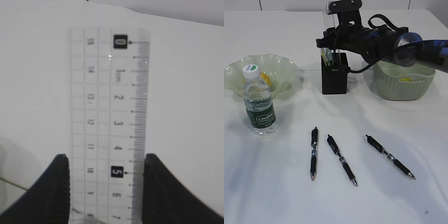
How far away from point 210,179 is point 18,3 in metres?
0.706

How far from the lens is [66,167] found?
10.4 centimetres

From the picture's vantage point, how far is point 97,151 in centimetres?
11.6

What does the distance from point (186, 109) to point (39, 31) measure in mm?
395

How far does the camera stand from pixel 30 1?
797 mm

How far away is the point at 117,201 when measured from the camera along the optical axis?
0.393ft

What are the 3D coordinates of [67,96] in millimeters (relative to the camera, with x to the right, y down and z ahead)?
(-71, -25, 441)

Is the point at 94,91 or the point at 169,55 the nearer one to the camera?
the point at 94,91

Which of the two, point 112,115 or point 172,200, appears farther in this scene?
point 112,115

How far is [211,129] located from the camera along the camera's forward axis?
0.386 meters

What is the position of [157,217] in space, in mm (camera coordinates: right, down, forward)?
(14, 33, 88)

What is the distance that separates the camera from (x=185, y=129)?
385 mm

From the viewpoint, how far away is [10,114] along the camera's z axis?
1.325 feet

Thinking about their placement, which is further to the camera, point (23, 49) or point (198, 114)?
point (23, 49)

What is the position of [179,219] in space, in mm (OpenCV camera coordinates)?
(17, 27, 73)

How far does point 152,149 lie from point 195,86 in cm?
17.1

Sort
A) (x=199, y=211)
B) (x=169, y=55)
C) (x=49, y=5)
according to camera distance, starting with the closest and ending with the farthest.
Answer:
(x=199, y=211), (x=169, y=55), (x=49, y=5)

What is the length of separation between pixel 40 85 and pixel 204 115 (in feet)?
0.859

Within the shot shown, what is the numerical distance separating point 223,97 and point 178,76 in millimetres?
85

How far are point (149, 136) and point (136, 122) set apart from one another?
0.877ft

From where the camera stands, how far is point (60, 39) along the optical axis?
23.71 inches

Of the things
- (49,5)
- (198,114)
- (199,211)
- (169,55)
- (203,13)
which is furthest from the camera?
(49,5)

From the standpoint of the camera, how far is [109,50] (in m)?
0.107
